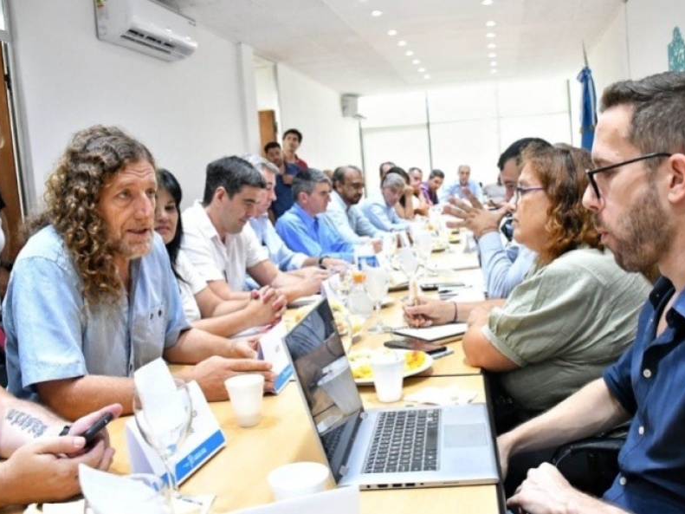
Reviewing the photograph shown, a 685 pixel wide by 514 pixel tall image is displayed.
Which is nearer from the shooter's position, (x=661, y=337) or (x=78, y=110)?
(x=661, y=337)

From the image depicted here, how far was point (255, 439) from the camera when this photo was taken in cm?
145

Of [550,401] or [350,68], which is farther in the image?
[350,68]

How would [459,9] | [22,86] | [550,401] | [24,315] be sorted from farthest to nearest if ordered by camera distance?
[459,9] > [22,86] > [550,401] > [24,315]

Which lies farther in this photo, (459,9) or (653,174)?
(459,9)

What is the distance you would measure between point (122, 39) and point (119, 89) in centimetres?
37

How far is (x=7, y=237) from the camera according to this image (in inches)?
164

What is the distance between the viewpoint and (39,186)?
437 cm

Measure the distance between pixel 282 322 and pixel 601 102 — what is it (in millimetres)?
1302

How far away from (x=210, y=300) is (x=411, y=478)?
6.15ft

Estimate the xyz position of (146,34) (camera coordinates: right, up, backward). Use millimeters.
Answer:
(-1498, 1703, -5341)

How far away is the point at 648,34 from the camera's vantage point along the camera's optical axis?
691cm

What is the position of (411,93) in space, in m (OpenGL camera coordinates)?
(1.54, 3.65, -15.64)

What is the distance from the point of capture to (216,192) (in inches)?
129

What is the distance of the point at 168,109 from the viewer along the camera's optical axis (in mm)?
6172

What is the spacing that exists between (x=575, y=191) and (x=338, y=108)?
12.2 metres

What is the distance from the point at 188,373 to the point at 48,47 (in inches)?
138

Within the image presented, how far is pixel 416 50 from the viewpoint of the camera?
31.4 ft

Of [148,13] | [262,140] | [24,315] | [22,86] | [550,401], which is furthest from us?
[262,140]

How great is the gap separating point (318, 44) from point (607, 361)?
24.2ft

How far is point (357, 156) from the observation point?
16.0 metres

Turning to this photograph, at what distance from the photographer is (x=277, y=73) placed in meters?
9.74

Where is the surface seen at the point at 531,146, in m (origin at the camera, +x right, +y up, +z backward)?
(0.60, 0.35, -2.22)
